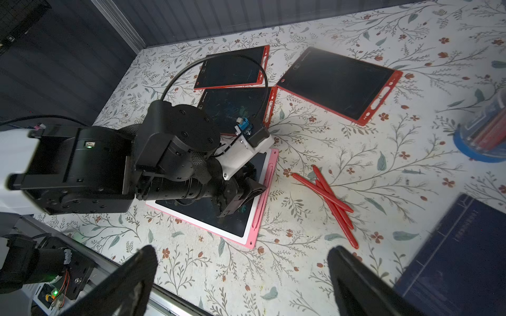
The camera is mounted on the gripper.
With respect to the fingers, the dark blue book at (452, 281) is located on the right.
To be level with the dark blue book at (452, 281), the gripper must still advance 6.9 centimetres.
